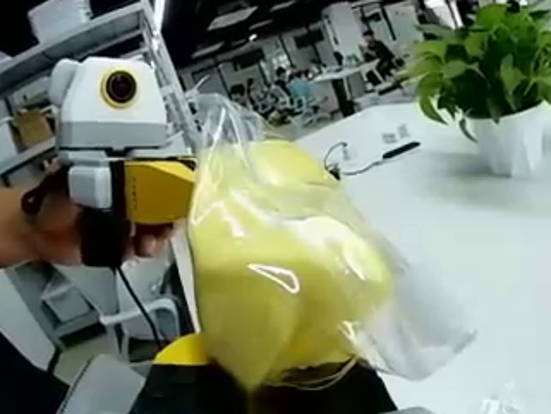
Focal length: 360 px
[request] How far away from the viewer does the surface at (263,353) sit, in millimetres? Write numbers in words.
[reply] Eighty millimetres.
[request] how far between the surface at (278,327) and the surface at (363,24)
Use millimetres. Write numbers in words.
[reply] Six thousand two hundred eighty-five millimetres.
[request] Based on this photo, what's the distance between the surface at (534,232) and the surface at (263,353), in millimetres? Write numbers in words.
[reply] Five hundred seventeen millimetres.
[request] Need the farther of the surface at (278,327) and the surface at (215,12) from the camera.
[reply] The surface at (215,12).
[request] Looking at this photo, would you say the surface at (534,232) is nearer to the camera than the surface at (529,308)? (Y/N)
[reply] N.
